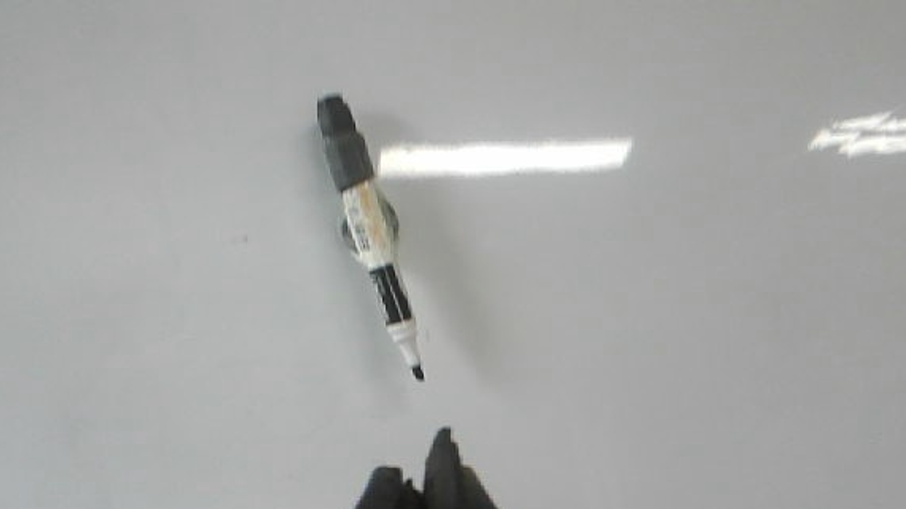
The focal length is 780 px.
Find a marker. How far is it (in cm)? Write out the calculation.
Pixel: (370, 221)
Edge pixels: (340, 97), (398, 347)
Apparent size = √((398 - 340)² + (347 - 97)²) = 257 px
Actual size ≈ 12.0 cm
Distance from the camera = focal length · actual size / apparent size = 780 · 12.0 / 257 = 36.4 cm
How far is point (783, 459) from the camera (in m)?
0.434
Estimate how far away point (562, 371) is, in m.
0.414
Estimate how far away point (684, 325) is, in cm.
41.7
